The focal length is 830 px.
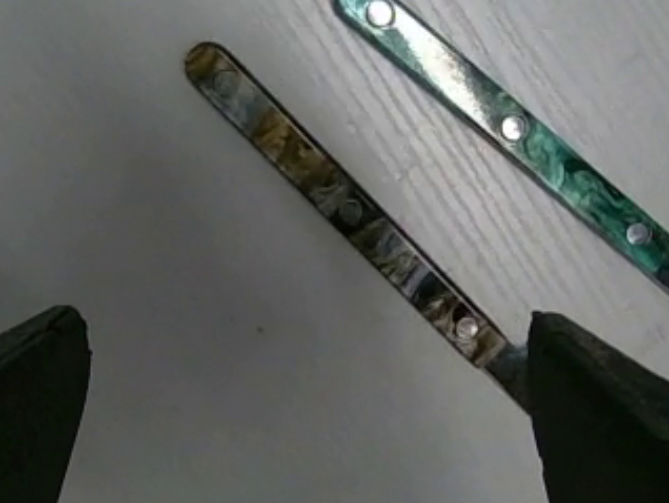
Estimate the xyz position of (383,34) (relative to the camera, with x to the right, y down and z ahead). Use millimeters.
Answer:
(13, -56, 211)

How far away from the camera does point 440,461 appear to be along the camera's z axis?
0.798ft

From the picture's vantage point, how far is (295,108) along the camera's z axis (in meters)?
0.217

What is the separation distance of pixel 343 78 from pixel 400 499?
12.3 centimetres

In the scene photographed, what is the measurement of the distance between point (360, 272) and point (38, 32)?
10.5 cm

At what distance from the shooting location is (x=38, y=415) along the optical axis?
0.406ft

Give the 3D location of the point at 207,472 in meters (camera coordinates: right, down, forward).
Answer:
(-0.037, 0.063, 0.239)

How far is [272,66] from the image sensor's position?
0.703 ft

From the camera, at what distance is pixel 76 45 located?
0.688ft

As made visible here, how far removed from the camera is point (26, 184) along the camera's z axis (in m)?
0.217

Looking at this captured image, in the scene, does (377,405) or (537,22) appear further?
(377,405)

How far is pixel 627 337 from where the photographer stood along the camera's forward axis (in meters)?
0.239

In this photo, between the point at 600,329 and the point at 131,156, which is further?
the point at 600,329

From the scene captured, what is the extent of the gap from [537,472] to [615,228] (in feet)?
0.251

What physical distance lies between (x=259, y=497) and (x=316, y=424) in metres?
0.028

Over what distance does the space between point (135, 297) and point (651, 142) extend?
147mm

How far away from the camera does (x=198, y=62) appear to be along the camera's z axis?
21.0 cm

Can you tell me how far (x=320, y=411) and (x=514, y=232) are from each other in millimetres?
74

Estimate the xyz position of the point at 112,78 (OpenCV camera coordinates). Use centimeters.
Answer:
(-5.7, -4.5, 21.2)

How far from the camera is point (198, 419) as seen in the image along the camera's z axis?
0.235 metres
